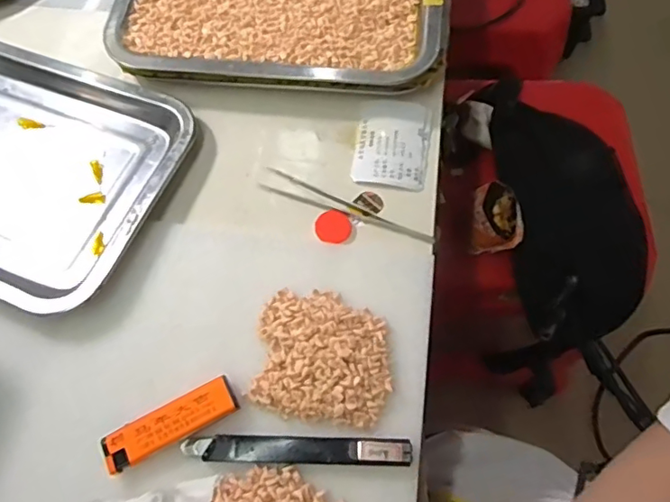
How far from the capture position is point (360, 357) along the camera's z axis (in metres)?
0.344

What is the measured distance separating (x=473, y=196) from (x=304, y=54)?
0.299m

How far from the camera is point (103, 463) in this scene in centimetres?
33.2

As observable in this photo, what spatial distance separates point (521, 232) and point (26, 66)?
50.6cm

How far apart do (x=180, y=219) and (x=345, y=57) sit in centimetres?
17.4

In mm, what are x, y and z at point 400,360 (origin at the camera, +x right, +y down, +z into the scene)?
(42, 69, 353)

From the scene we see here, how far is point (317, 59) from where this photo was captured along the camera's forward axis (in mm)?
416

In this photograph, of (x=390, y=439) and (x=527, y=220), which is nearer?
(x=390, y=439)

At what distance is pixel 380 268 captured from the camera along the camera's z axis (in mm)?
381

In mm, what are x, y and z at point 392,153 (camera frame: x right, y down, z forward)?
(43, -73, 412)

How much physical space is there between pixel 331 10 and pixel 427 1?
0.251 ft

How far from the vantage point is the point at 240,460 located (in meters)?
0.334

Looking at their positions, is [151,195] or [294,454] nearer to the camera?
[294,454]

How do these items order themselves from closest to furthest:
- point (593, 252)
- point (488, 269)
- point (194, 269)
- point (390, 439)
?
point (390, 439), point (194, 269), point (593, 252), point (488, 269)

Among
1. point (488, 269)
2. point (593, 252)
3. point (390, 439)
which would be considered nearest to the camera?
point (390, 439)

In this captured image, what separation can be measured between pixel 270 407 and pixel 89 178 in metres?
0.224

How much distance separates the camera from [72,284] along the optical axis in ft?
1.209

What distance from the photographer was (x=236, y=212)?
0.396m

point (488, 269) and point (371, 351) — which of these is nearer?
point (371, 351)

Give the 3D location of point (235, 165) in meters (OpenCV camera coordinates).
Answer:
(-0.074, -0.064, 0.409)

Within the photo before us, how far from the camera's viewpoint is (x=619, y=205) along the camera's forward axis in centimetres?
57.8

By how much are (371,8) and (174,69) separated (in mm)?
163

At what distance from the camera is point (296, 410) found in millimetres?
338
